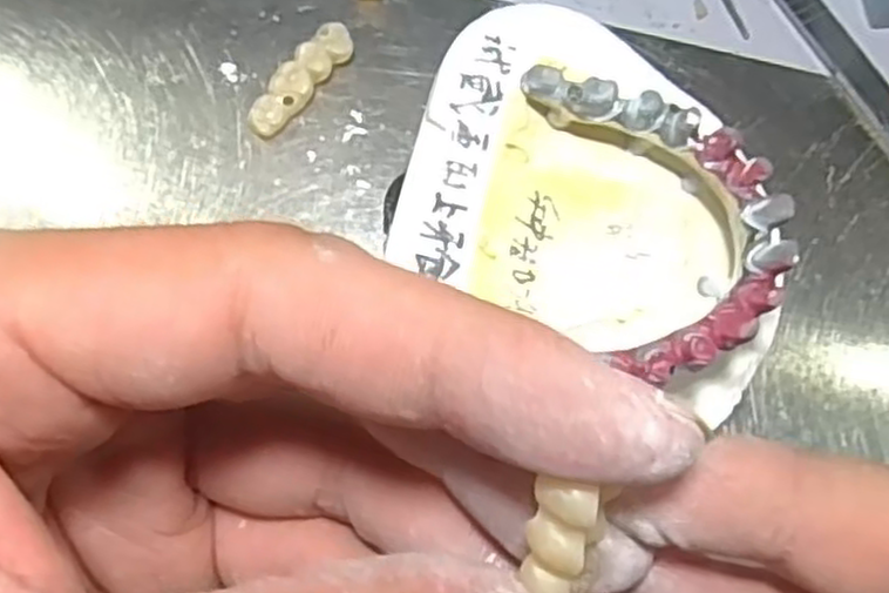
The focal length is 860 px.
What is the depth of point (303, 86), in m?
0.194
